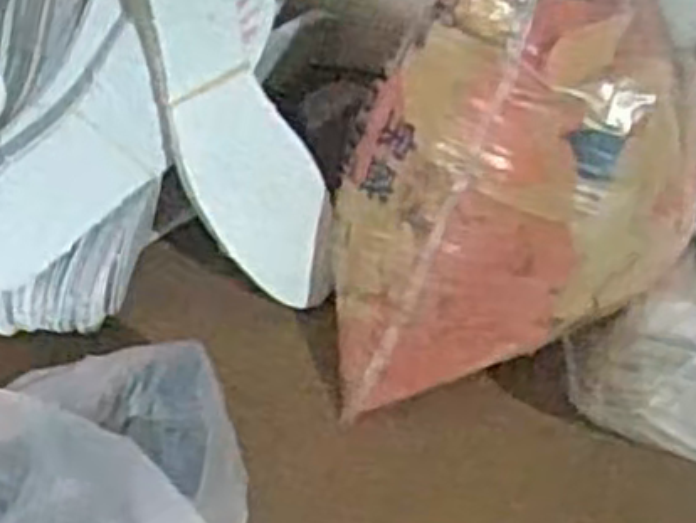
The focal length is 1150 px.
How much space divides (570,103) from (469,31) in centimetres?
7.4

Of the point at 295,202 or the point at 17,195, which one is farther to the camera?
the point at 295,202

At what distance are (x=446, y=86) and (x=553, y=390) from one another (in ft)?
0.700

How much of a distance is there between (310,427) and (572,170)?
0.227 metres

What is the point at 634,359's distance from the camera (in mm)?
711

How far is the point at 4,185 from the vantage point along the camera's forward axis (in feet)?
2.217

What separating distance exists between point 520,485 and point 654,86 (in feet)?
0.849

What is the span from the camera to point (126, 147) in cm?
72.5

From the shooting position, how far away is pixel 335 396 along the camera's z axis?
0.755 metres

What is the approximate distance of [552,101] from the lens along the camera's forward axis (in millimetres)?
691

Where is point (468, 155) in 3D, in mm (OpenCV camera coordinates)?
(71, -64, 719)

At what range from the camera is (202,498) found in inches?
23.38

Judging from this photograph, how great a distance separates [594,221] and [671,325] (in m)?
0.078

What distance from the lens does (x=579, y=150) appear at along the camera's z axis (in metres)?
0.699

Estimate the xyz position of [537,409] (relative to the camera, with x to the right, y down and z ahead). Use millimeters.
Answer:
(122, 98, 777)

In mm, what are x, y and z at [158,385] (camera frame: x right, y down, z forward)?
(-108, 71, 650)

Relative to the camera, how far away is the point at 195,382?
647 mm

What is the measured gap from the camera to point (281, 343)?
77.1cm

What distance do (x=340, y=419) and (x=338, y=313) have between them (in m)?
0.071
